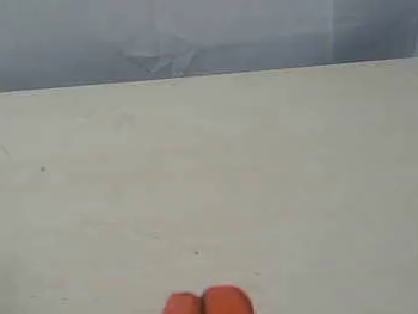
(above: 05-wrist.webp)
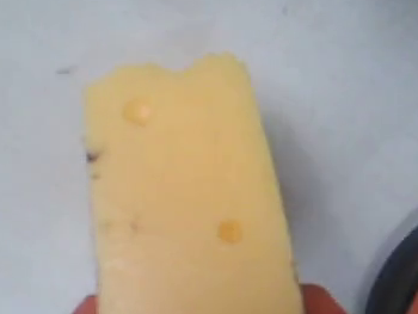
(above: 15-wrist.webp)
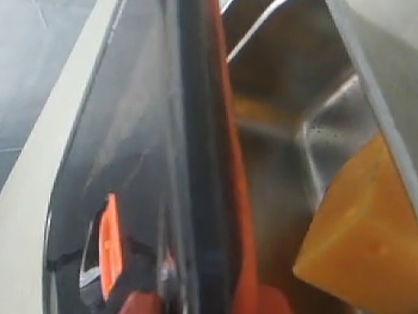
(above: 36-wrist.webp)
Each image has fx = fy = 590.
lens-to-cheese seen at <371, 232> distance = 17.3 cm
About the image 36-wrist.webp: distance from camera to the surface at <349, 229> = 17.5 cm
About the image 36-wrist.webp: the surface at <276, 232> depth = 23.0 cm
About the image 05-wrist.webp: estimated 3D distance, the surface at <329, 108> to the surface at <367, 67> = 11.8 cm
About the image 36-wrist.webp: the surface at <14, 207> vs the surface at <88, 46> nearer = the surface at <88, 46>
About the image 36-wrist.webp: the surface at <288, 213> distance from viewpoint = 23.6 cm
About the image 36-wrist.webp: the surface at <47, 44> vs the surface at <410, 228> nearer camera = the surface at <410, 228>
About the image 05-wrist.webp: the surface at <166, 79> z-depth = 69.8 cm
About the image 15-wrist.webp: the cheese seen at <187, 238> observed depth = 9.4 cm
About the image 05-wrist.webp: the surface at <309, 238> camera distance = 43.7 cm
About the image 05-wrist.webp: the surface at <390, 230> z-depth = 44.3 cm
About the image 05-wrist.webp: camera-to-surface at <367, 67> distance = 70.2 cm
